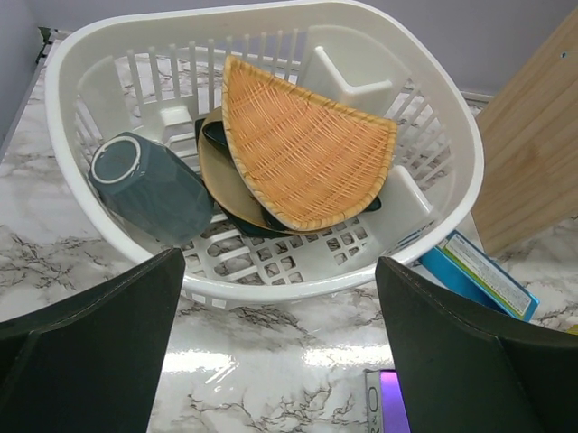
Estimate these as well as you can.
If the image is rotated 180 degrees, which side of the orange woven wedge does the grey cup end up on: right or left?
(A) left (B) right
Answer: B
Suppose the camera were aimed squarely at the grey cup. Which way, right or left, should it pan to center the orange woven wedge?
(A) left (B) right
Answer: B
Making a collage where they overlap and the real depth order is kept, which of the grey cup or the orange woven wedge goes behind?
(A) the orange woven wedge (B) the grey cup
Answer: A
